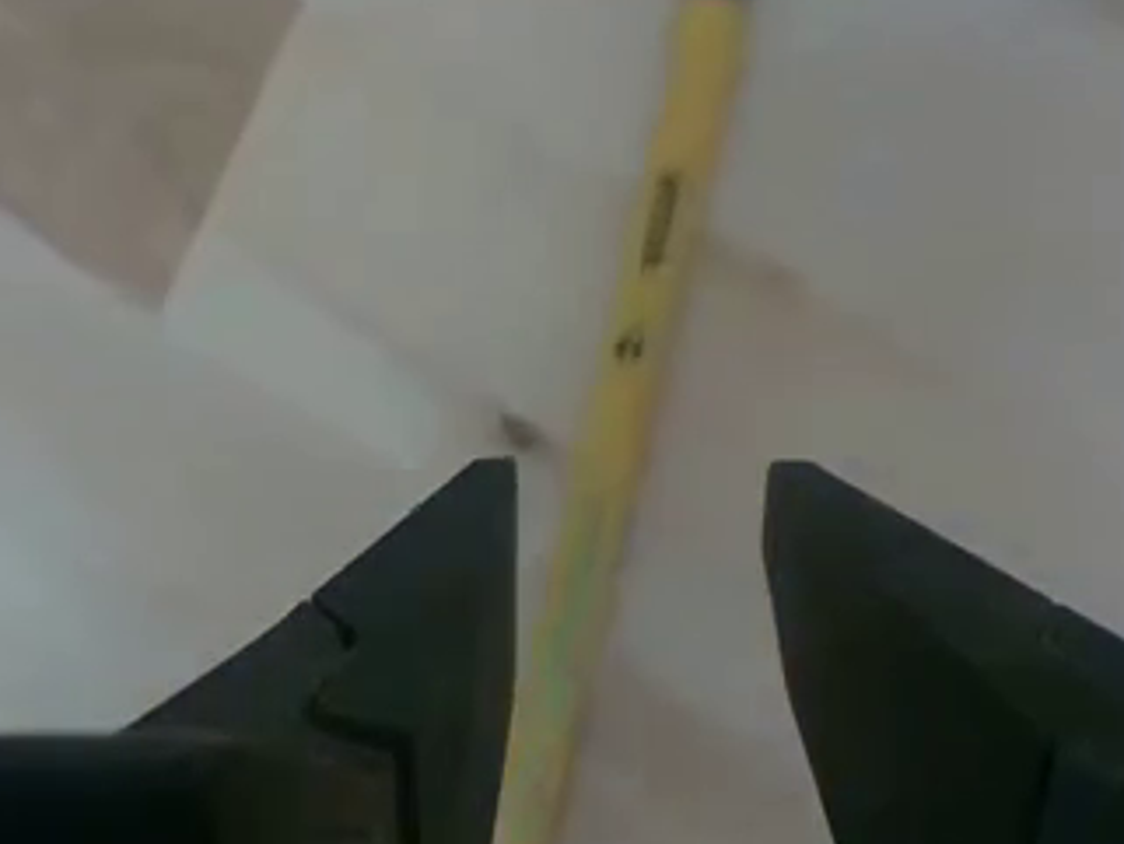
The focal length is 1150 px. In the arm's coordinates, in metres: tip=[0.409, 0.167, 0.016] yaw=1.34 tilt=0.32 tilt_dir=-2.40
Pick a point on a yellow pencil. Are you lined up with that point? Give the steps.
Yellow pencil: at (660, 271)
Going straight down, the gripper lands at: (685, 424)
Offset right in the image ≈ -0.003 m
Offset up in the image ≈ 0.018 m
Image right, in the arm's axes = (cos(yaw), sin(yaw)) = (cos(1.34), sin(1.34)) = (0.229, 0.973)
Image up, in the arm's axes = (-sin(yaw), cos(yaw)) = (-0.973, 0.229)
Move = offset right × image right + offset up × image up = -0.003 × (0.229, 0.973) + 0.018 × (-0.973, 0.229) = (-0.018, 0.001) m
Target = tip + move = (0.409, 0.167) + (-0.018, 0.001) = (0.391, 0.168) m
Distance to move = √((-0.018)² + 0.001²) = 0.018 m
Lined up (within 0.02 m)? 0.018 < 0.02, so yes
